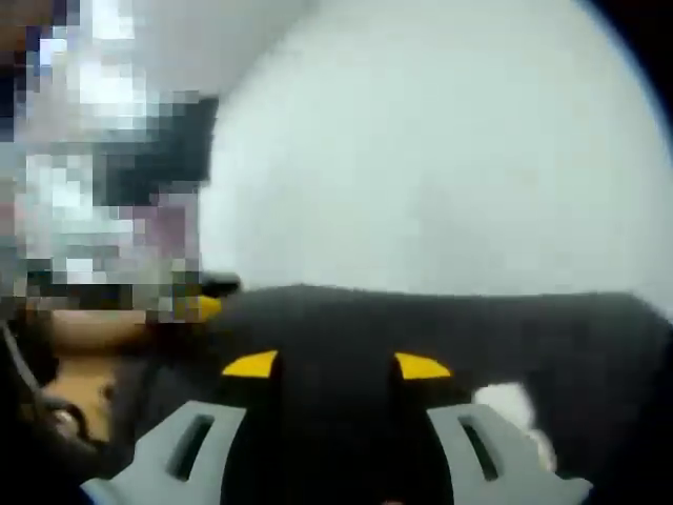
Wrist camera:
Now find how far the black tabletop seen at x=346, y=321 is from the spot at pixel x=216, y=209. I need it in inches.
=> 65 inches
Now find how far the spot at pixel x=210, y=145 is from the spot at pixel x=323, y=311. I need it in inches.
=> 26 inches
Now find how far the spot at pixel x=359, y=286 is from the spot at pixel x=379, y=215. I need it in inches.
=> 10 inches
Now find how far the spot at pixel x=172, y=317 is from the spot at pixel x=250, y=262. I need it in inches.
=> 41 inches
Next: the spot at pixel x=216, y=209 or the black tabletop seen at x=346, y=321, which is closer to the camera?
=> the black tabletop seen at x=346, y=321
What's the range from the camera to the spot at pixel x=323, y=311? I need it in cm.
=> 50 centimeters
